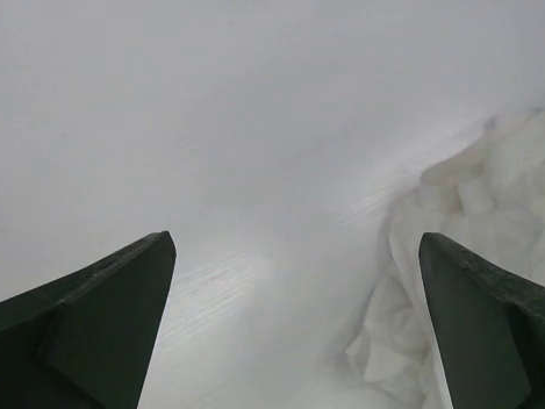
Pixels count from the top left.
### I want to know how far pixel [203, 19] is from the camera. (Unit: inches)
17.2 inches.

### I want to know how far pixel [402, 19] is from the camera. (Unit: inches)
16.9 inches.

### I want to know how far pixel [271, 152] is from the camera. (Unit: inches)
16.0 inches.

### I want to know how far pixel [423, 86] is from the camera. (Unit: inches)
16.3 inches.

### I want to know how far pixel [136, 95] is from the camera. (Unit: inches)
16.6 inches.

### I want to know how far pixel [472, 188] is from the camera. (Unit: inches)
15.4 inches.

